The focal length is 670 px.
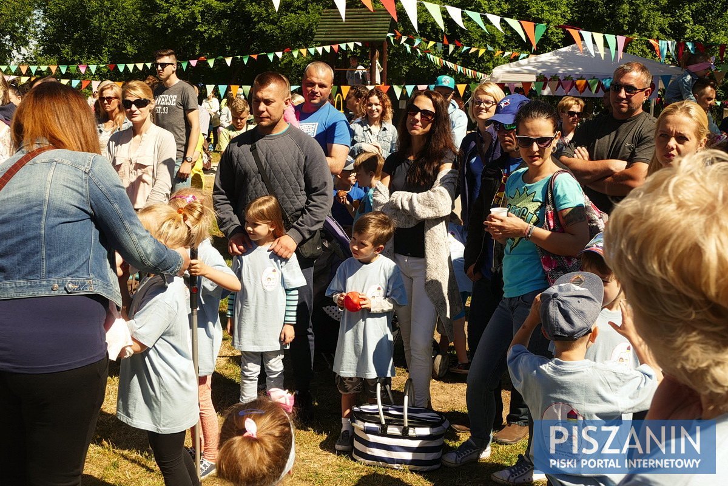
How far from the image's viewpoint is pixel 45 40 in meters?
47.8

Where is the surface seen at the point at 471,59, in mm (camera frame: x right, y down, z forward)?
(5263, -8940, 32875)

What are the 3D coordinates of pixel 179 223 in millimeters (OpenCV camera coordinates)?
(-914, -98, 3340)

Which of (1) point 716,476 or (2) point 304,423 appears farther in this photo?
(2) point 304,423

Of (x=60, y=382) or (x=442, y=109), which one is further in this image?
(x=442, y=109)

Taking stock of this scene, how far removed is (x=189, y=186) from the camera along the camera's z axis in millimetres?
7309

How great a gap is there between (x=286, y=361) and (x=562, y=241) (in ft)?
10.6

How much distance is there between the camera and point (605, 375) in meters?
2.66

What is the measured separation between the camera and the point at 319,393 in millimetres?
5281

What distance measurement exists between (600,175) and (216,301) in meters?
2.60

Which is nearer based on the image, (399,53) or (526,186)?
(526,186)

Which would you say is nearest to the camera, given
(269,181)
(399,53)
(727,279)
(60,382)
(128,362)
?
(727,279)

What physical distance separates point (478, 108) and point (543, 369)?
9.54ft

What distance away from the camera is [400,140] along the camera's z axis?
4809 millimetres

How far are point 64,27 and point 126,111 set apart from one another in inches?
1900

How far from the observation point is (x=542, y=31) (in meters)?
9.36

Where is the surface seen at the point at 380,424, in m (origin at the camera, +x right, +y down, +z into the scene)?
(0.10, 1.10, 4.08)

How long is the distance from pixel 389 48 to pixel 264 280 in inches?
1263

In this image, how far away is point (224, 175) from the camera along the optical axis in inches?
184

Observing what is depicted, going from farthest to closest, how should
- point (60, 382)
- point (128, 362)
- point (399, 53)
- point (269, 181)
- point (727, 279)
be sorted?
point (399, 53), point (269, 181), point (128, 362), point (60, 382), point (727, 279)

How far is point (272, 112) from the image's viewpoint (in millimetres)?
4445

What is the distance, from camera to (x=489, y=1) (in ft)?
114

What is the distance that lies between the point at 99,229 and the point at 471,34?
107 feet
